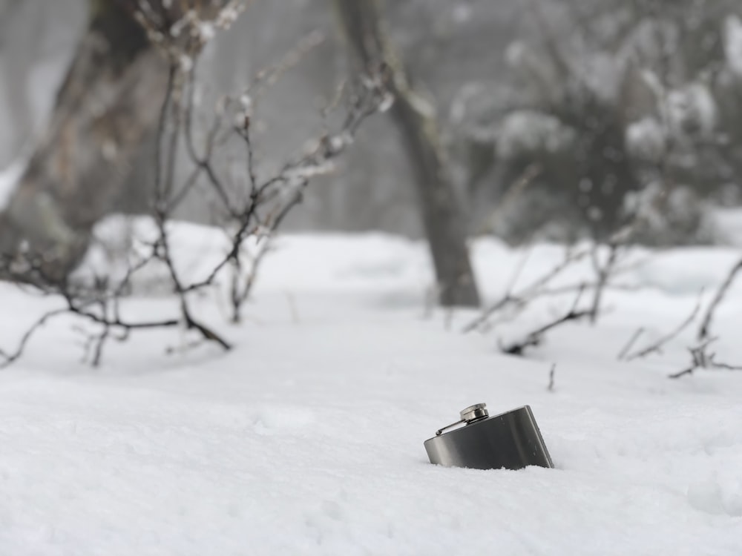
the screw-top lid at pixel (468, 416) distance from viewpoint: 73.3 cm.
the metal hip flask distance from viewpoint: 72.4 cm.
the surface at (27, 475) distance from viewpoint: 65.3 cm.
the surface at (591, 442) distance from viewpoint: 76.2 cm.
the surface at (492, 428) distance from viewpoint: 72.1 cm.
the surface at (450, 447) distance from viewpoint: 72.8 cm.
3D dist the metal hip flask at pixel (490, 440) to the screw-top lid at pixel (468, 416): 2.5 cm.
